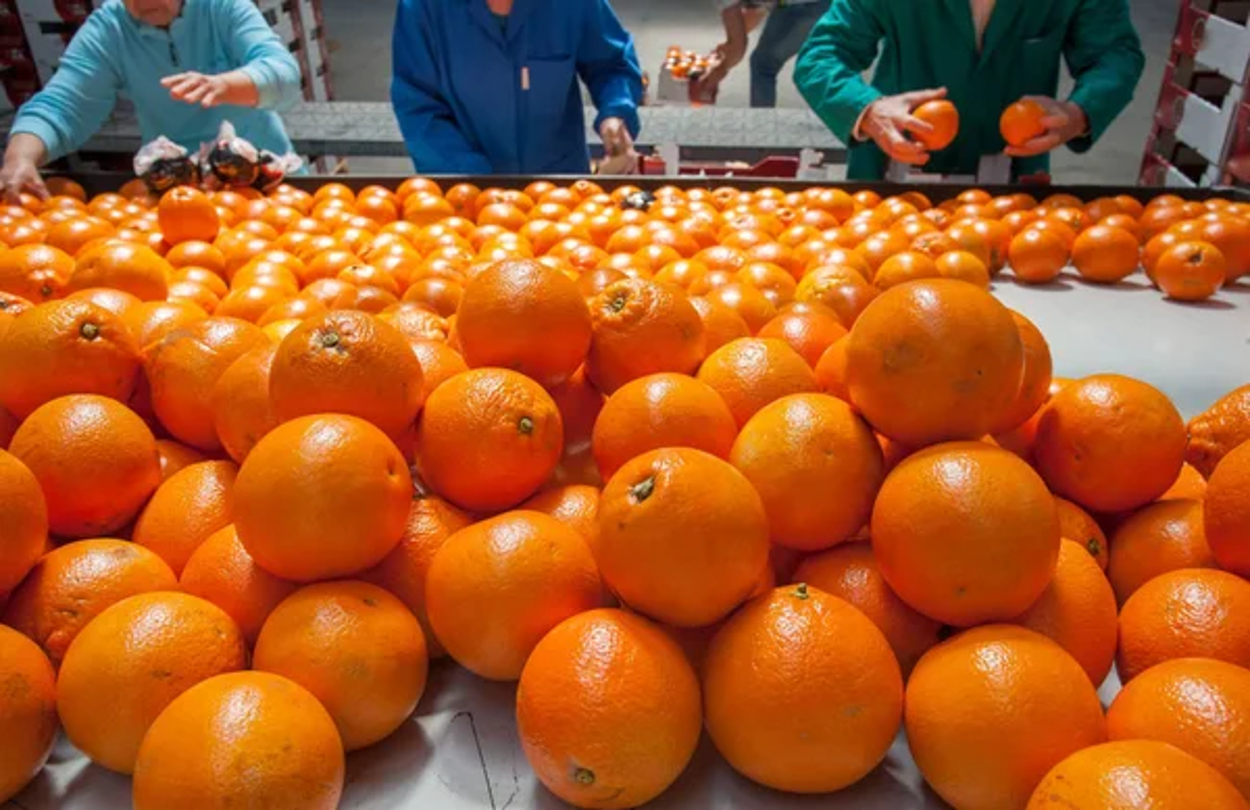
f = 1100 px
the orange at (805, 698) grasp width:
8.2 cm.
